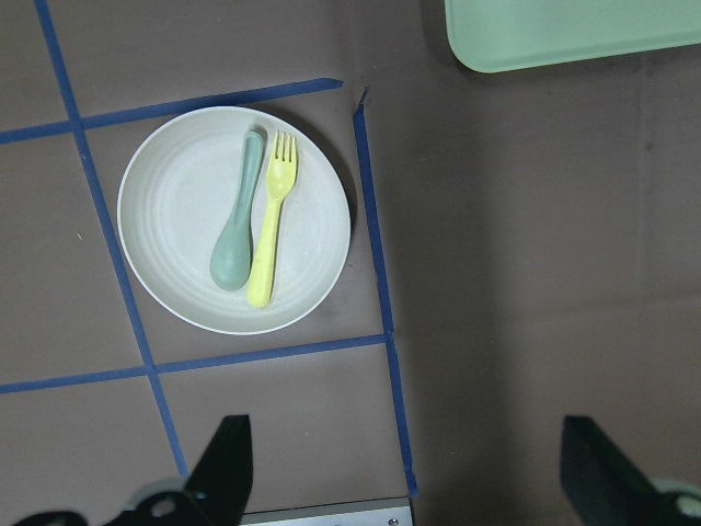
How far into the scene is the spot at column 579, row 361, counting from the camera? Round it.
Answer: 48 centimeters
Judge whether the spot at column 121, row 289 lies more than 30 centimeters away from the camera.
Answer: yes
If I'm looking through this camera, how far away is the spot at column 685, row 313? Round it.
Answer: 47 centimeters
